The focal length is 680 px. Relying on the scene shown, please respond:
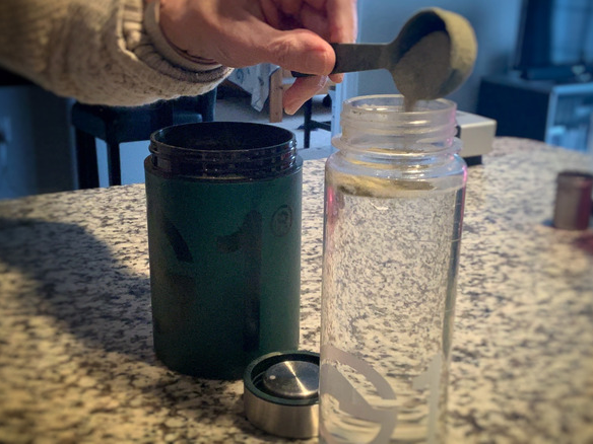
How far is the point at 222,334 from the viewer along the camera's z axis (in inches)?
23.3

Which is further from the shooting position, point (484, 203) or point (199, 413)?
point (484, 203)

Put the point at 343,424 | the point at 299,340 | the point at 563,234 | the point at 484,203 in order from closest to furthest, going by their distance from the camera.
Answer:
the point at 563,234 → the point at 343,424 → the point at 299,340 → the point at 484,203

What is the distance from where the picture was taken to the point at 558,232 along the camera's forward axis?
0.36m

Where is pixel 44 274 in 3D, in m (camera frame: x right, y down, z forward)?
(-0.21, 0.04, 0.55)

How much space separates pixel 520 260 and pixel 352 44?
20 cm

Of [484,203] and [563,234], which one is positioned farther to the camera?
[484,203]

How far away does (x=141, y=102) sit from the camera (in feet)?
2.17

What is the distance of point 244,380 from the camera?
563 mm

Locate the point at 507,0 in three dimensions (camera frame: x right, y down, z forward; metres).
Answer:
(0.14, -0.15, 0.46)

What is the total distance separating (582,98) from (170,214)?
0.34 meters

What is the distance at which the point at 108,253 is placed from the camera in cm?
84

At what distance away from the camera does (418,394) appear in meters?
0.52

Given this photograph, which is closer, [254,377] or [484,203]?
[254,377]

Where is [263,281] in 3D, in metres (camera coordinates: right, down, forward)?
(-0.03, 0.05, 0.59)

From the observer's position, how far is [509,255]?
50cm

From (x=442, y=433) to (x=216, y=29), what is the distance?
374 mm

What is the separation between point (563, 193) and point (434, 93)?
112 millimetres

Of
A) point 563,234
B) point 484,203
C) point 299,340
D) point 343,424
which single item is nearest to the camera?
point 563,234

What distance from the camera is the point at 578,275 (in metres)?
0.35

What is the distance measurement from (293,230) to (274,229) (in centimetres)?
3

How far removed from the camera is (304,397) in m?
0.55

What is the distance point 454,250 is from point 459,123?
545mm
